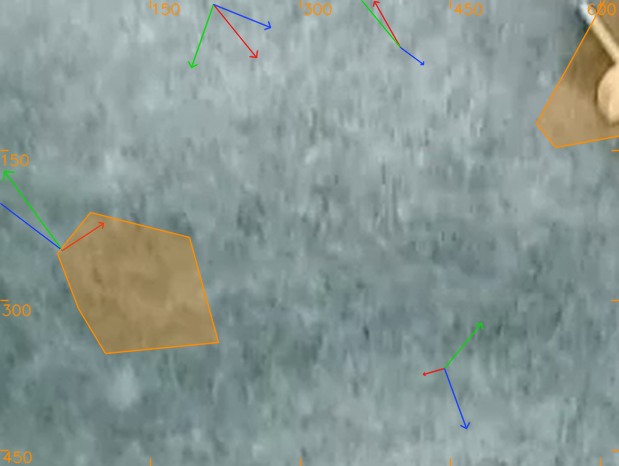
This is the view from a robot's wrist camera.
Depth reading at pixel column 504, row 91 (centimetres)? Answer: roughly 18.9 cm
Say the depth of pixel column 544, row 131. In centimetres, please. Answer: roughly 18.7 cm
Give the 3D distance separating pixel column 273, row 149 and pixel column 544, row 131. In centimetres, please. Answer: roughly 4.8 cm
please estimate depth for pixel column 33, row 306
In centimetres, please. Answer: roughly 19.1 cm
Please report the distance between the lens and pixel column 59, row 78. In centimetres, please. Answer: roughly 20.0 cm
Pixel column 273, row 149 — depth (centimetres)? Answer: roughly 19.2 cm
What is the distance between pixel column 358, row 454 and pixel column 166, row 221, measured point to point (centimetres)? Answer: roughly 5.2 cm
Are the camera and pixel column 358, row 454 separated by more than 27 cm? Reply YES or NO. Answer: NO
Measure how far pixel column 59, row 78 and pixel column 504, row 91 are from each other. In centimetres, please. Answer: roughly 7.7 cm
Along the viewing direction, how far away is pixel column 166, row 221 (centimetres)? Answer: roughly 19.1 cm
